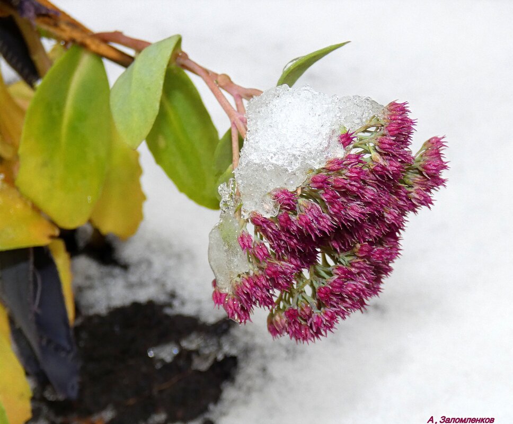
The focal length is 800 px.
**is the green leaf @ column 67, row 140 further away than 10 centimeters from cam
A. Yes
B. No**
A

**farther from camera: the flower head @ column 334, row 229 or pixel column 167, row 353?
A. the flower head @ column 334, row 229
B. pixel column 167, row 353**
B

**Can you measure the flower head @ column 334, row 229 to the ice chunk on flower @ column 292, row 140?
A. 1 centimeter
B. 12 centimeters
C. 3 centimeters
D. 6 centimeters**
C

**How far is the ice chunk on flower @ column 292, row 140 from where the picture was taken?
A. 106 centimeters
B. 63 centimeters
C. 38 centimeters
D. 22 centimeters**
D

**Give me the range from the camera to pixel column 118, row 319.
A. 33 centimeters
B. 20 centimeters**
A

